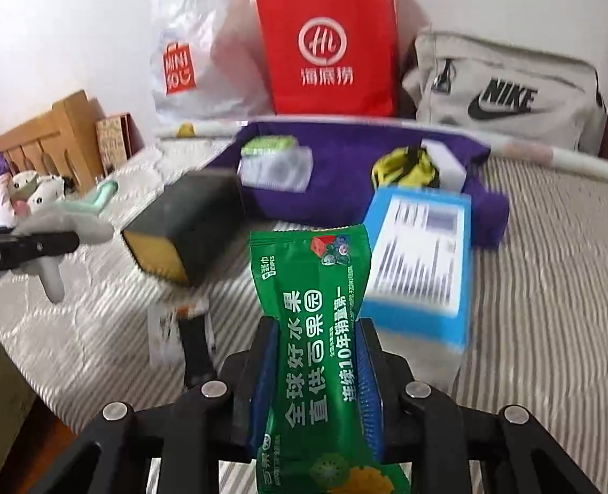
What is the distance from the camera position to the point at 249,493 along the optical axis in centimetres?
16.4

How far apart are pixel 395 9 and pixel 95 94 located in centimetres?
94.4

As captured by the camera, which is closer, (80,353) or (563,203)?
(80,353)

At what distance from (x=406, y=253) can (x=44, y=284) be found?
10.84 inches

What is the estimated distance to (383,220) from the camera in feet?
0.839

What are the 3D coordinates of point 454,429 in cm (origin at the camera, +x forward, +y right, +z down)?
(6.0, 3.3, 4.1)

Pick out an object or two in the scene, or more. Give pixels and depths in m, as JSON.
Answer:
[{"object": "green wet-wipe packet", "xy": [320, 361], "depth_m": 0.113}]

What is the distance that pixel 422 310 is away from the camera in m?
0.186

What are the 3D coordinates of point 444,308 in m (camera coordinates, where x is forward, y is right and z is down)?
(0.184, 0.085, 0.037)

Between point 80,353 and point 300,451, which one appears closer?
point 300,451

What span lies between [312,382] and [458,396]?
146 millimetres

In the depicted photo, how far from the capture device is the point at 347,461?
0.095 m

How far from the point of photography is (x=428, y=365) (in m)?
0.190

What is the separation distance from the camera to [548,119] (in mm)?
380

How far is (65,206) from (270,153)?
27.9 centimetres

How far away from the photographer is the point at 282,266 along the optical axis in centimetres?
13.7

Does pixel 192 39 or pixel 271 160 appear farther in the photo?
pixel 192 39

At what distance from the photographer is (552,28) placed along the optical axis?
15.22 inches
